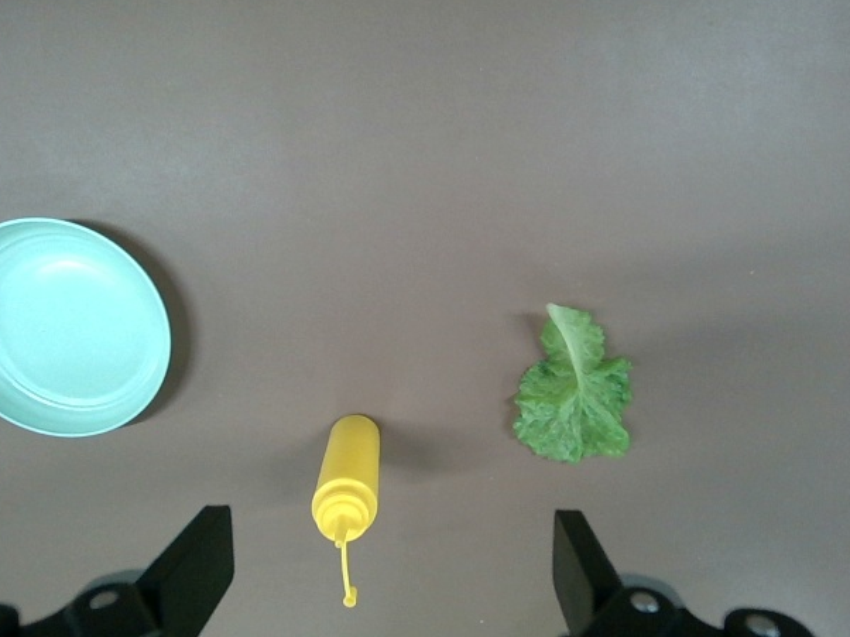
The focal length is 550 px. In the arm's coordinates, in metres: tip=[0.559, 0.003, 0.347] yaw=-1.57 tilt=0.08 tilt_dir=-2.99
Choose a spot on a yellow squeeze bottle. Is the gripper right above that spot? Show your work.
Yellow squeeze bottle: pixel (343, 503)
Spot straight below the gripper: (413, 314)
Gap right in the picture ≈ -0.050 m
Gap up in the picture ≈ -0.108 m
Picture right, in the arm's axes = (cos(yaw), sin(yaw)) = (cos(-1.57), sin(-1.57)) = (0.001, -1.000)
Picture up, in the arm's axes = (-sin(yaw), cos(yaw)) = (1.000, 0.001)
Move = gap right × picture right + gap up × picture up = -0.050 × (0.001, -1.000) + (-0.108) × (1.000, 0.001) = (-0.108, 0.050) m
New position = tip + move = (0.559, 0.003) + (-0.108, 0.050) = (0.451, 0.053) m
Length of the move = √((-0.108)² + 0.050²) = 0.119 m
Lined up (within 0.02 m)? 0.119 ≥ 0.02, so no
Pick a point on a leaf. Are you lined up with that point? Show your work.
Leaf: pixel (573, 397)
Spot straight below the gripper: (413, 314)
Gap right in the picture ≈ 0.146 m
Gap up in the picture ≈ -0.076 m
Picture right, in the arm's axes = (cos(yaw), sin(yaw)) = (cos(-1.57), sin(-1.57)) = (0.001, -1.000)
Picture up, in the arm's axes = (-sin(yaw), cos(yaw)) = (1.000, 0.001)
Move = gap right × picture right + gap up × picture up = 0.146 × (0.001, -1.000) + (-0.076) × (1.000, 0.001) = (-0.076, -0.146) m
New position = tip + move = (0.559, 0.003) + (-0.076, -0.146) = (0.483, -0.143) m
Length of the move = √((-0.076)² + (-0.146)²) = 0.165 m
Lined up (within 0.02 m)? 0.165 ≥ 0.02, so no
